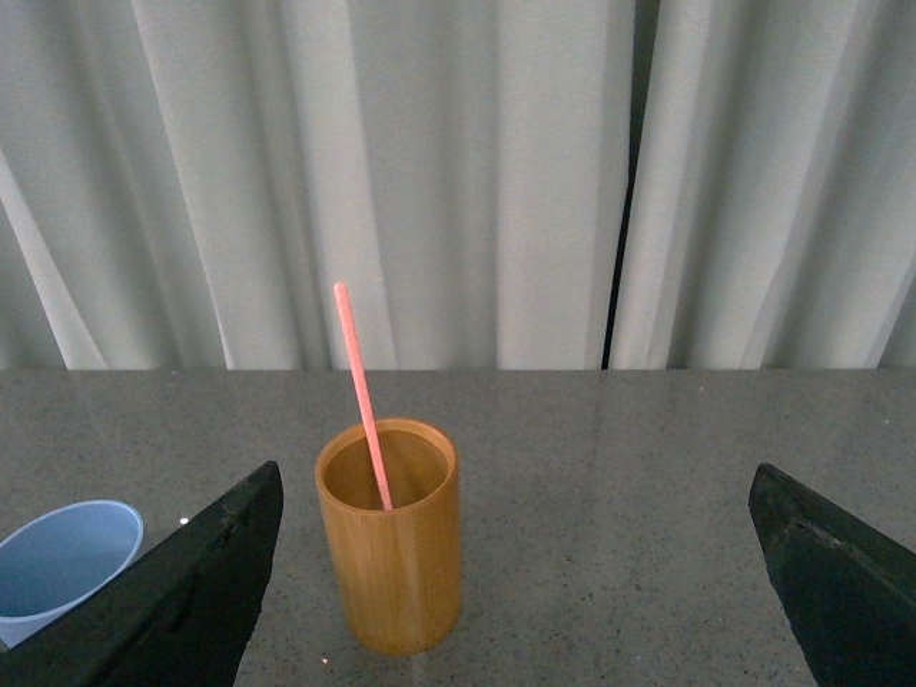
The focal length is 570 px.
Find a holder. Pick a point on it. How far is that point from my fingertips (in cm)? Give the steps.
Where the fingertips would meet: at (503, 478), depth ~ 10.0 cm
Holder: at (390, 544), depth ~ 29.8 cm
Ahead = object depth - fingertip depth = 29.8 - 10.0 = 19.8 cm
Right of the fingertips ~ -4.4 cm
Down from the fingertips ~ 7.9 cm
Total distance = sqrt(ahead**2 + right**2 + down**2) = sqrt(19.8**2 + (-4.4)**2 + 7.9**2) = 21.8 cm
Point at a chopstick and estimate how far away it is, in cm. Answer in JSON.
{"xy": [361, 391], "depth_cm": 34.0}
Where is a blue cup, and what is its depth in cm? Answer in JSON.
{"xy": [62, 566], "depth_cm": 32.8}
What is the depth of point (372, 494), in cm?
36.6
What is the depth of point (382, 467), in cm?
34.4
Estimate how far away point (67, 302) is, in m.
0.603
